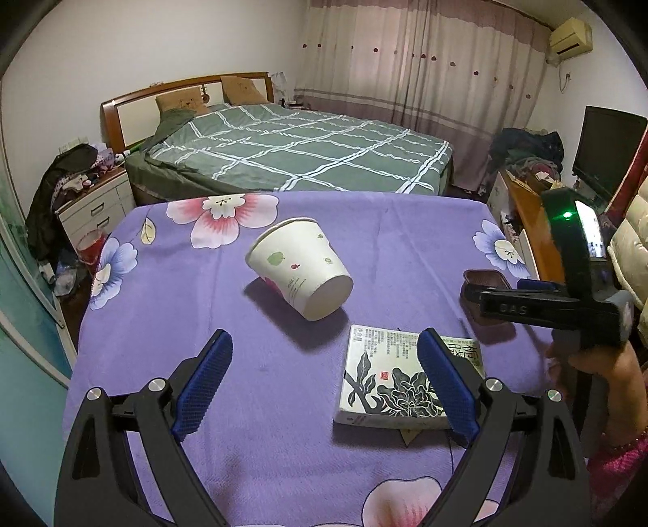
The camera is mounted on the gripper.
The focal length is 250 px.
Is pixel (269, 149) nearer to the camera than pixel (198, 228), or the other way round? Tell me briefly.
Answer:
pixel (198, 228)
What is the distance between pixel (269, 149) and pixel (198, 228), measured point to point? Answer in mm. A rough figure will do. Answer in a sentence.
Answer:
It's about 989mm.
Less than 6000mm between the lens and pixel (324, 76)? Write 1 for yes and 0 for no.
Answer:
1
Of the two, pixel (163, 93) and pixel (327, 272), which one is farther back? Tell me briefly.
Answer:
Pixel (163, 93).
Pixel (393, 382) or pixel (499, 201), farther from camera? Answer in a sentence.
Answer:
Pixel (499, 201) is the more distant one.
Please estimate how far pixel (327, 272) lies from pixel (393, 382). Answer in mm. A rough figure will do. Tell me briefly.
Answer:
98mm
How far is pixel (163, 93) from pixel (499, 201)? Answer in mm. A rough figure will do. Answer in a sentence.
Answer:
It's about 2760mm.
